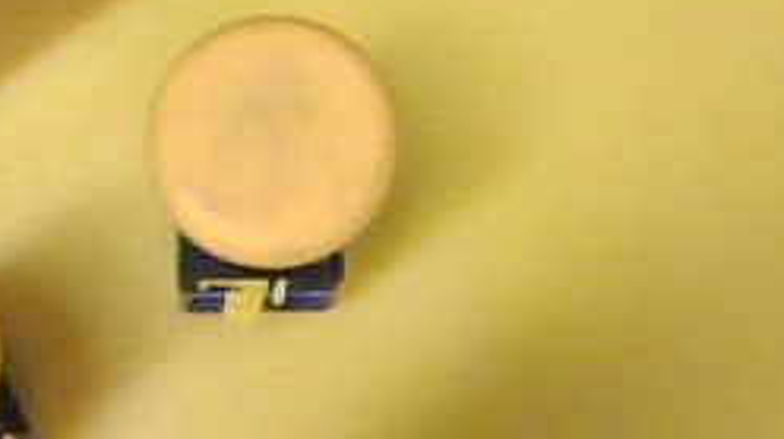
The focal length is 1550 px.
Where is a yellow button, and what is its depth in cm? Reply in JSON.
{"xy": [270, 121], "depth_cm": 23.3}
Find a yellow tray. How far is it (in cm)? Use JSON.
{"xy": [769, 364], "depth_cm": 30.2}
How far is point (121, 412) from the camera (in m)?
0.300
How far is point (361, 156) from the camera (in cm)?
23.2
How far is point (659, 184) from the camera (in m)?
0.307
